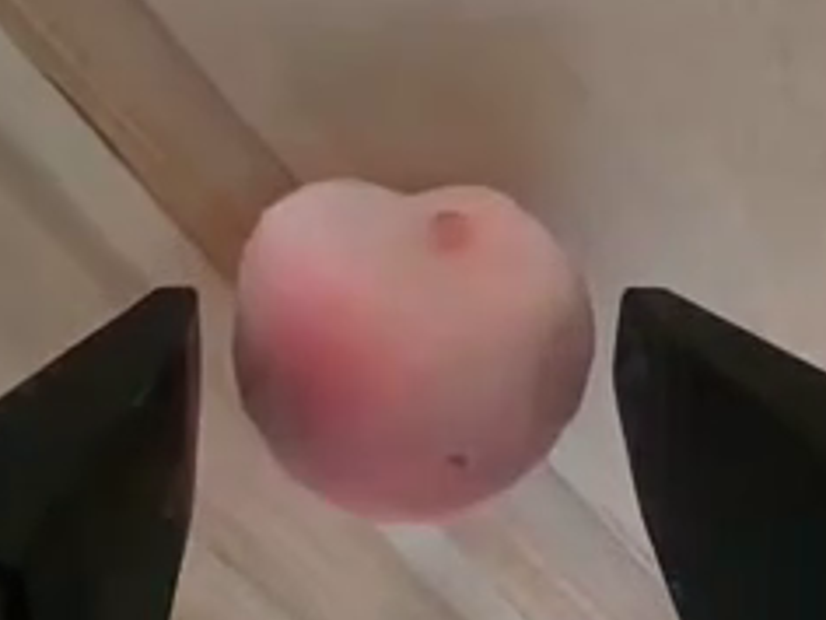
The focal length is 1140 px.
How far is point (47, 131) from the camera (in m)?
0.111
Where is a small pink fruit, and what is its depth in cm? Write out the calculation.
Pixel: (414, 302)
Edges: (235, 343), (588, 362)
Size in the image = sqrt((588 - 235)**2 + (362 - 343)**2) = 354 px
Physical size ~ 3.2 cm
Depth = focal length * physical size / size in the image = 1140 * 3.2 / 354 = 10.3 cm
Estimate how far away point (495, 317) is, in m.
0.098
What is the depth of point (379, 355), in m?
0.097
